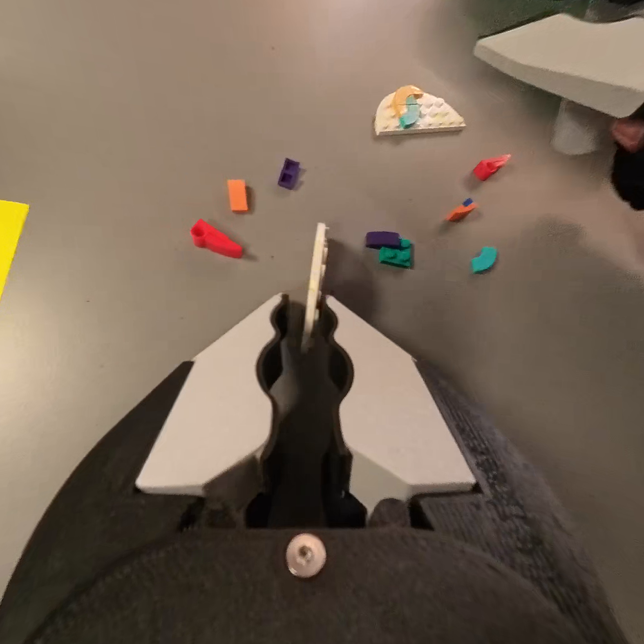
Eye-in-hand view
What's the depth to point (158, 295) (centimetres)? 14 cm
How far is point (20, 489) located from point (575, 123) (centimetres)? 27 cm
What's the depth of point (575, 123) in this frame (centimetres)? 16 cm
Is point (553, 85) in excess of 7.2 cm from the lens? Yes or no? yes
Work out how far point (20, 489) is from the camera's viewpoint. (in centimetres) 11 cm
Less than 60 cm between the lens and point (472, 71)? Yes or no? yes
